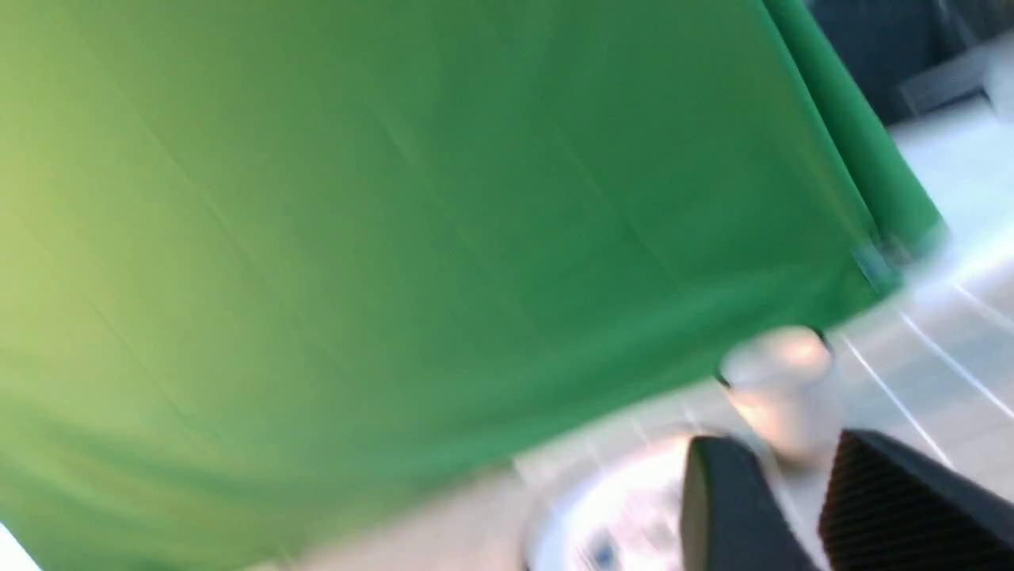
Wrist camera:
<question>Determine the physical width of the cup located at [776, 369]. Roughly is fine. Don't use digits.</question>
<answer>Sixty-seven millimetres</answer>
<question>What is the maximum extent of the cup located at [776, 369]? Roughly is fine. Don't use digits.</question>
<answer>Ninety-eight millimetres</answer>
